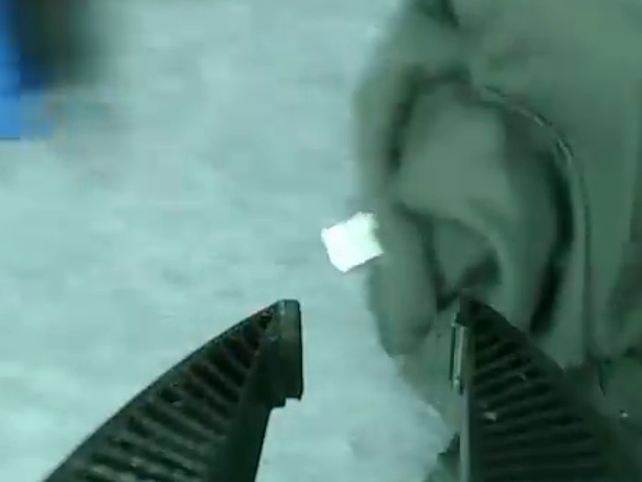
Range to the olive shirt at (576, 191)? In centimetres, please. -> 16.7 centimetres.
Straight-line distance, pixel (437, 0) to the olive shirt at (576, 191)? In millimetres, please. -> 62 millimetres.
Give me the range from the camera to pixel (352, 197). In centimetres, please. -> 20.5 centimetres.
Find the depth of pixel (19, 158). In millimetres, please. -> 202 millimetres.
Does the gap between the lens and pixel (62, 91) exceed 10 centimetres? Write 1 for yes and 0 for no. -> 1
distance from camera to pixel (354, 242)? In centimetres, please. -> 20.1 centimetres.
